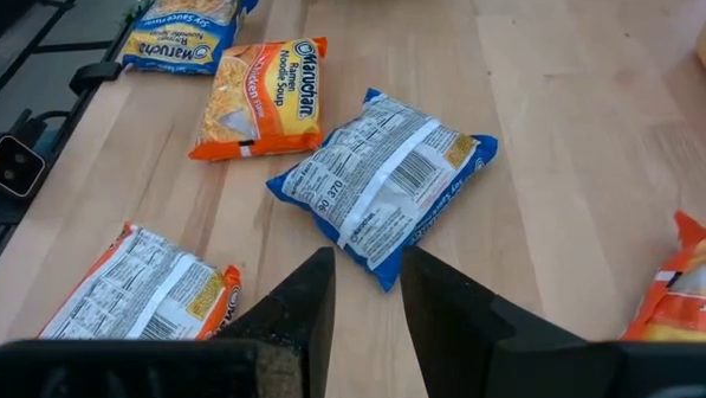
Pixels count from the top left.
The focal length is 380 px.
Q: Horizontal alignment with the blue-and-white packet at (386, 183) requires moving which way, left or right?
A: right
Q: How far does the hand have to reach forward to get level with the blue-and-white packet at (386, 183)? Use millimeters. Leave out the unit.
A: 142
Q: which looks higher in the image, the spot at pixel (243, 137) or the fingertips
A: the spot at pixel (243, 137)
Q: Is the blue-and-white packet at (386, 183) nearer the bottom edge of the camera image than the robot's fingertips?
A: no
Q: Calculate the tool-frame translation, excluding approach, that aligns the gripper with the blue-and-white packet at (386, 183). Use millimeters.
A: 26 to the right / 25 down
